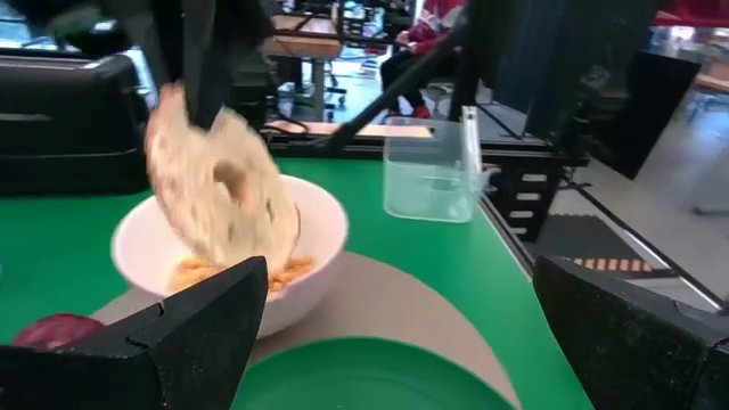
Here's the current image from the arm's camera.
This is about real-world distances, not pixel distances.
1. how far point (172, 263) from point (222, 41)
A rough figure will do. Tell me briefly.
I get 23 cm.
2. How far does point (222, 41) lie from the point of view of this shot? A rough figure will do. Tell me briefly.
The depth is 18 cm.
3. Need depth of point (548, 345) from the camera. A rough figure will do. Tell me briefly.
About 35 cm.
